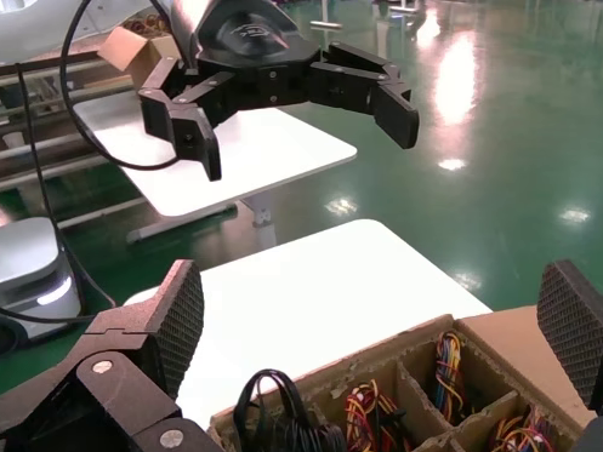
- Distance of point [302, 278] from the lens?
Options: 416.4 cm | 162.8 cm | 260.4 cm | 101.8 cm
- 101.8 cm
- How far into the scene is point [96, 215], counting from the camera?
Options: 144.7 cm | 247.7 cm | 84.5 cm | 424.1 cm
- 247.7 cm
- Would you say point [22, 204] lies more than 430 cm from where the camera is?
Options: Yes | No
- No
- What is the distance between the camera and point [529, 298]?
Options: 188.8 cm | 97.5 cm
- 188.8 cm
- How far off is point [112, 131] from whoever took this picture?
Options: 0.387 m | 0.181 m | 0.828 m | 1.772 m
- 1.772 m
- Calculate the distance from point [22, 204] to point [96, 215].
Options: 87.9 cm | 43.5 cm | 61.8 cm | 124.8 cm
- 43.5 cm
